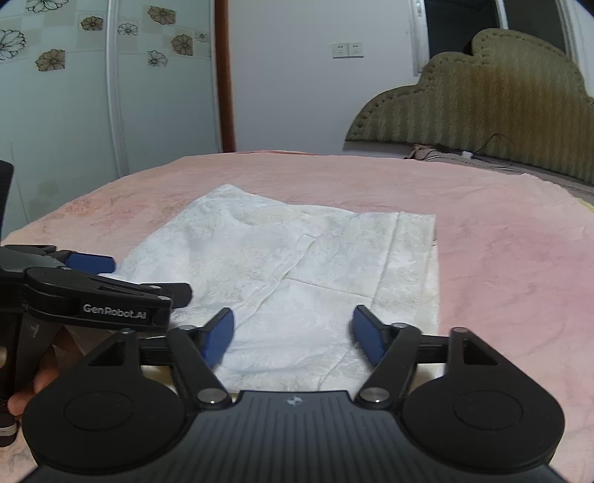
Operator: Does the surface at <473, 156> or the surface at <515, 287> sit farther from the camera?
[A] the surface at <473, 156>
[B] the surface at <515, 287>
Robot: A
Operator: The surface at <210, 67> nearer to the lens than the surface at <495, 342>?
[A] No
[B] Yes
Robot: A
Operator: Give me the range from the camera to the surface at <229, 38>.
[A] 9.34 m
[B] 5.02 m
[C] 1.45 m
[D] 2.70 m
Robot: C
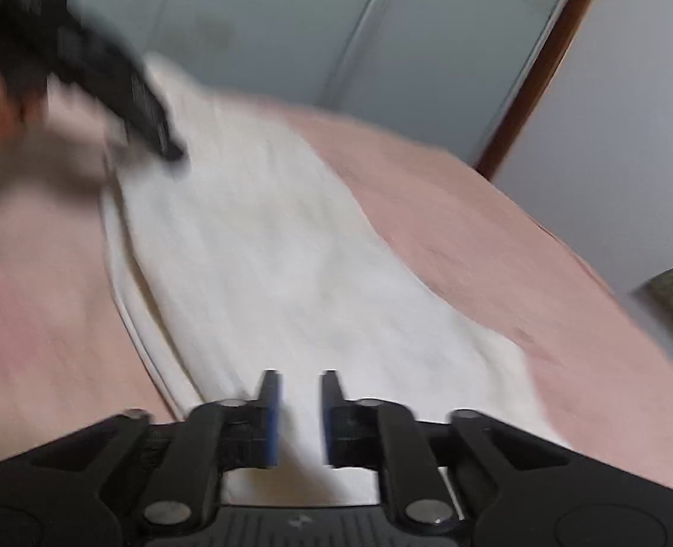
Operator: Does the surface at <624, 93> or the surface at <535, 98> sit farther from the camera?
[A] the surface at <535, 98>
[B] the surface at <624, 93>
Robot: A
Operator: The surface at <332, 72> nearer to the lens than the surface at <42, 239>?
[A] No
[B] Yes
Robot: A
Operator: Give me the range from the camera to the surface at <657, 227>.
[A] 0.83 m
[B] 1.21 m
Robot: B
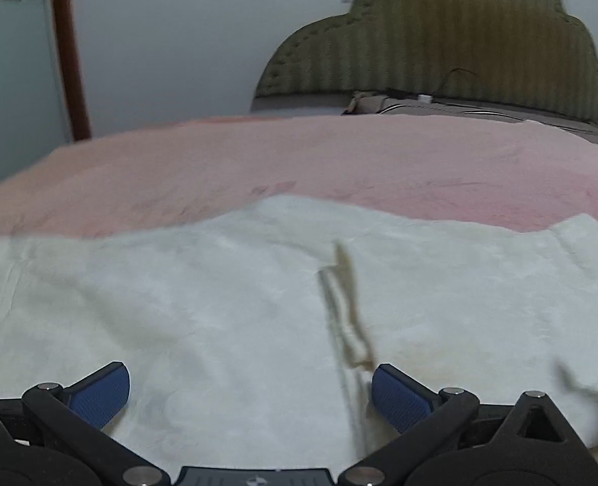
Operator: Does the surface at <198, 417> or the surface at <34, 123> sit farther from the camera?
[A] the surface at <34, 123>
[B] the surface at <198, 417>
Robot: A
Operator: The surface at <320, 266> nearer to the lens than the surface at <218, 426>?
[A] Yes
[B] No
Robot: B
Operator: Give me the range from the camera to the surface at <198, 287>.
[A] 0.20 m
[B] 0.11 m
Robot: A
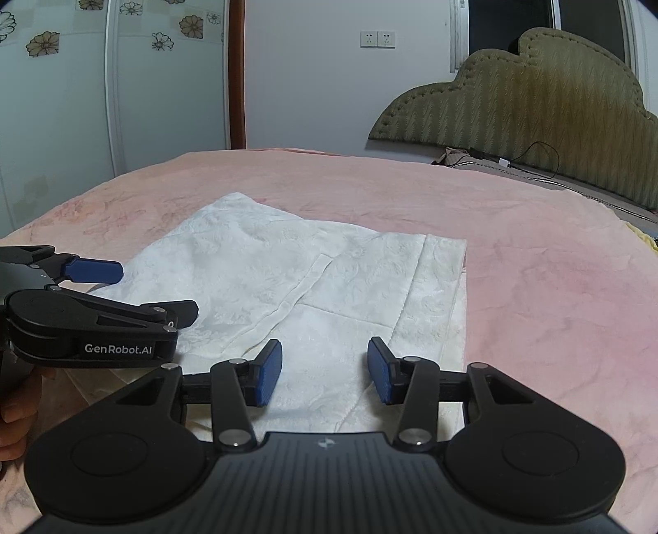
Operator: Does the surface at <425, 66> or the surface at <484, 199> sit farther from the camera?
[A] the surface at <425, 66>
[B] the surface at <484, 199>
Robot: A
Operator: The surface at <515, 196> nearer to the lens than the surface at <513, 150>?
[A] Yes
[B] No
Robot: A
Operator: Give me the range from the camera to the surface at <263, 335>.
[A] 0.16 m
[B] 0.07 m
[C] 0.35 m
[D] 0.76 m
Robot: A
